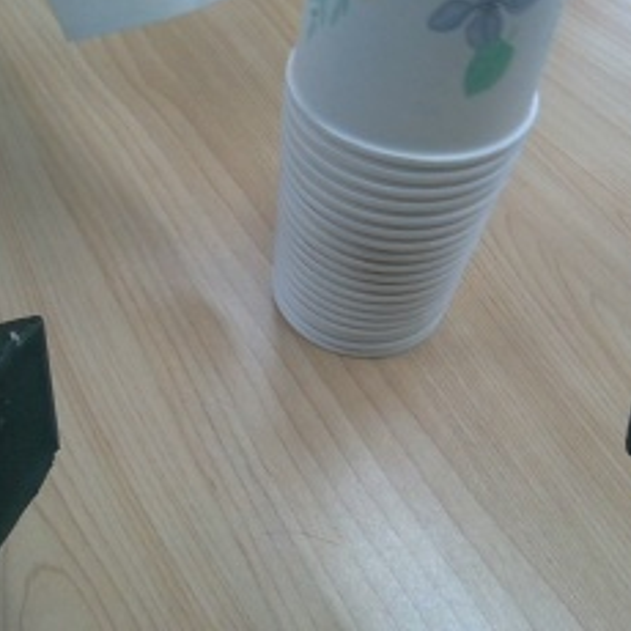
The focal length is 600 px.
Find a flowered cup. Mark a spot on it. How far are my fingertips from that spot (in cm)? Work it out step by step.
Where the fingertips would meet: at (334, 336), depth ≈ 11.2 cm
Flowered cup: at (423, 45), depth ≈ 13.1 cm
Ahead = object depth - fingertip depth = 13.1 - 11.2 = 1.9 cm
Right of the fingertips ≈ 2.1 cm
Down from the fingertips ≈ -6.3 cm
Distance = √(ahead² + right² + down²) = √(1.9² + 2.1² + (-6.3)²) = 6.9 cm
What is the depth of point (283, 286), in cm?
22.8
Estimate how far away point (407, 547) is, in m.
0.190
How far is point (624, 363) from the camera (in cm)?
23.4
